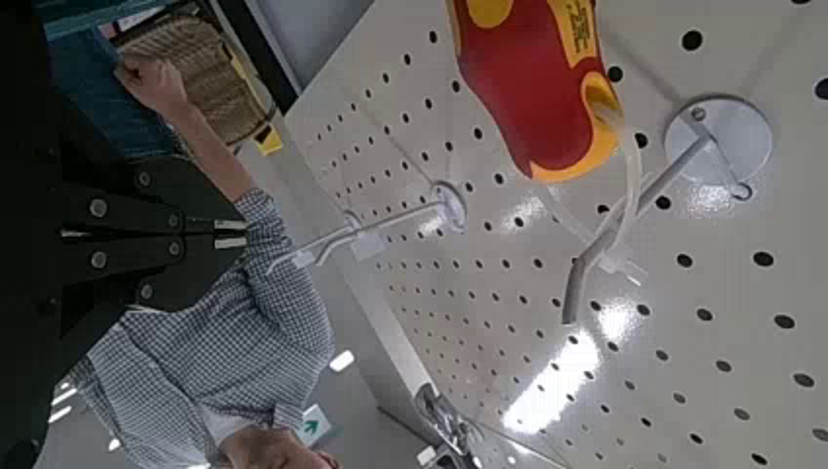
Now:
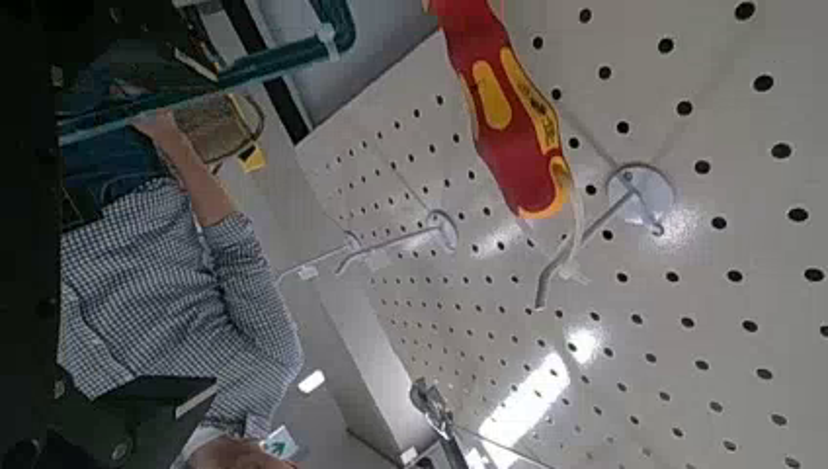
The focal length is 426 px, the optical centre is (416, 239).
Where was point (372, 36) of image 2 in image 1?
out of view
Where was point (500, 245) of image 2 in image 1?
[518, 221]
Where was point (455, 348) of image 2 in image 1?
[472, 341]
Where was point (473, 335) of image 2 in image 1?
[491, 327]
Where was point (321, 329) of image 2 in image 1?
[347, 309]
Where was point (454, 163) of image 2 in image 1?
[455, 120]
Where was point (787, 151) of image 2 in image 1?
out of view
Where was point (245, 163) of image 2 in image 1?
[262, 145]
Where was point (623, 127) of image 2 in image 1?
[693, 41]
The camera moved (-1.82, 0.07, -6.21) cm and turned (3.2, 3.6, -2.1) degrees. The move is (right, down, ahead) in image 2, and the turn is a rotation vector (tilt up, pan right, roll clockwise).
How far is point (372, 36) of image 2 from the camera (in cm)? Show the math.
In image 1: out of view, so can't triangulate
Depth by eye ≈ 36.1 cm
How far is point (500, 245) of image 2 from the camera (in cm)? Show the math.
In image 1: (518, 221)
Lens distortion: small
Corrected for the turn = (518, 221) rotated by (-3.2, -3.6, 2.1) degrees = (490, 248)
Parallax in x = 490 - 500 = -10 px
Pixels from centre = 490 - 416 = 74 px
Depth = (focal length · move right - pixels from centre · move ahead) / parallax = (426 · (-1.82) - 74 · (-6.21)) / (-10) = (-775.32 - (-459.54)) / (-10) = -315.78 / (-10) = 31.6 cm
